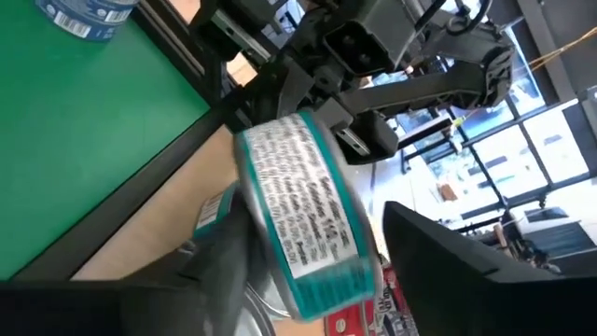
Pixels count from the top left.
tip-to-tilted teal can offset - 1.0 centimeters left; 0.8 centimeters up; 1.3 centimeters back.
